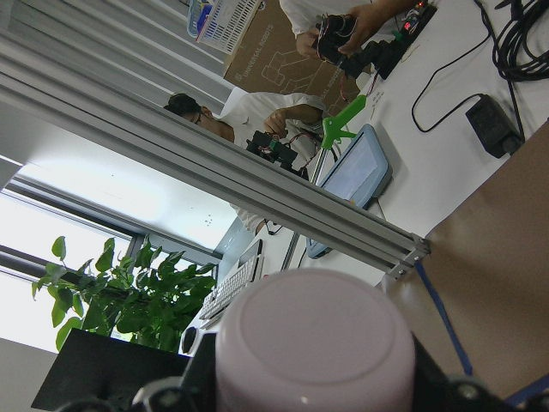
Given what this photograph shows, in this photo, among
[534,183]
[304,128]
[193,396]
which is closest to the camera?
[193,396]

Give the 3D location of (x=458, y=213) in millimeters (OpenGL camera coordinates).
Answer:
(245, -10, -536)

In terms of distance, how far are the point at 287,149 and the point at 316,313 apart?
1135 millimetres

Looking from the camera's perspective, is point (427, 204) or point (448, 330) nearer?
point (448, 330)

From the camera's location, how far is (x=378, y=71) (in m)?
1.07

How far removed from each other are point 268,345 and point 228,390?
0.01m

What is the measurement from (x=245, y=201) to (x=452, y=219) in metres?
0.28

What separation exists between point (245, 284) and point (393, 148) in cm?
62.0

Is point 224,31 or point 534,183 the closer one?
point 534,183

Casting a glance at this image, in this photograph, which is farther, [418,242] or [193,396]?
[418,242]

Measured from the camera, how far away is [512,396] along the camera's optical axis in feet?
1.26

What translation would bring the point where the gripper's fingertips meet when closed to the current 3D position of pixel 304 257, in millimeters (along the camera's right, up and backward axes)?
(63, -78, -880)

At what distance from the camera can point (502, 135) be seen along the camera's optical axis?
586 millimetres

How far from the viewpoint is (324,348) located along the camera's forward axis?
108 millimetres

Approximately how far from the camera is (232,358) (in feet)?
0.35

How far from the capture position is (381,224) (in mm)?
533

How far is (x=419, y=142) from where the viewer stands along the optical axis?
80.8 centimetres

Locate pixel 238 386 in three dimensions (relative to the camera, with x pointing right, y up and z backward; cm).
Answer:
(-1.0, -4.6, -10.2)

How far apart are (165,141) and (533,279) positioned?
414mm

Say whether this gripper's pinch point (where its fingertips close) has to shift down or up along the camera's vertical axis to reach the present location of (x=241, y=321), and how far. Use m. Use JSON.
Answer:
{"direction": "up", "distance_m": 0.024}

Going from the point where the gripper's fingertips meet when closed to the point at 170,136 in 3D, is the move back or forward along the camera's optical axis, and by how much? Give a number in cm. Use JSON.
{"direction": "forward", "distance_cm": 27.6}

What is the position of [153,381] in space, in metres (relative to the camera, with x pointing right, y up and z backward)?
(-0.328, -0.468, -1.063)

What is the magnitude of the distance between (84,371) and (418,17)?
122.2cm

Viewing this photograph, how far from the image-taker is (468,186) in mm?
644

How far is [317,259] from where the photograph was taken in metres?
0.98

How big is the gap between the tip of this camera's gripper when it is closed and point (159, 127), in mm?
330

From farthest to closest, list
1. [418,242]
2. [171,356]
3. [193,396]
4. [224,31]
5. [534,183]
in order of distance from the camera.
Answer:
[224,31] → [171,356] → [418,242] → [534,183] → [193,396]
